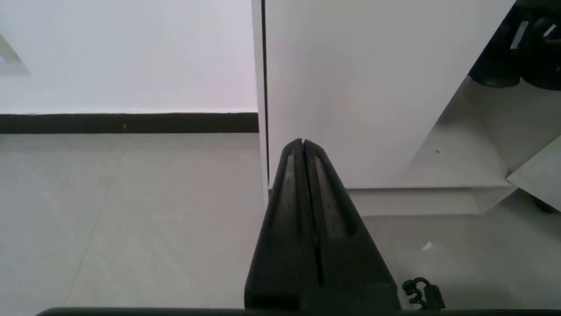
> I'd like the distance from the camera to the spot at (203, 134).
69.8 cm
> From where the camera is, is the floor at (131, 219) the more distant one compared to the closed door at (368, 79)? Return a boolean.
true
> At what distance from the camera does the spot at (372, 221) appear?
58.9 cm
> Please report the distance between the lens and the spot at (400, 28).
26.6 cm
